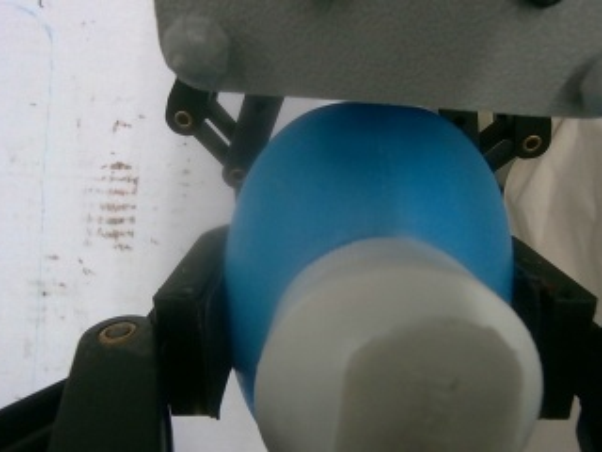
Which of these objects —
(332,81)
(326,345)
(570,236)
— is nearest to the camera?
(326,345)

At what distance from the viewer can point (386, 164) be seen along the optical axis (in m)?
0.075

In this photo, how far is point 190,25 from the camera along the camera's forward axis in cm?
7.2

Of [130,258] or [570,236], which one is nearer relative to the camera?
[130,258]

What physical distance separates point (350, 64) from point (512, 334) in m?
0.053

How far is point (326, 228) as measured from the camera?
0.071 m

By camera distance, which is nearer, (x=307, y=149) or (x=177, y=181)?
(x=307, y=149)

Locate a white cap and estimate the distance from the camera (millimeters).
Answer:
[399,360], 51 millimeters

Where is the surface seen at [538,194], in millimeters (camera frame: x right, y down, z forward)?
(243, -32, 407)

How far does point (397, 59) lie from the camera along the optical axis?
7.4 cm

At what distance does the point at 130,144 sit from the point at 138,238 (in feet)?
0.252

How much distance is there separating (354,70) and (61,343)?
1.211ft

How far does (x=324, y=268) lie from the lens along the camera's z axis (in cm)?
6.1

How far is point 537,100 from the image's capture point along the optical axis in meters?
0.071

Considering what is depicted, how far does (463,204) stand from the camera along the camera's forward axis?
3.05 inches

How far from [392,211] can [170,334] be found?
45 millimetres

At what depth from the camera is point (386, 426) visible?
5.3cm

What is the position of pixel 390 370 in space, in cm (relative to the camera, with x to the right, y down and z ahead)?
(1.1, 1.8, 5.1)
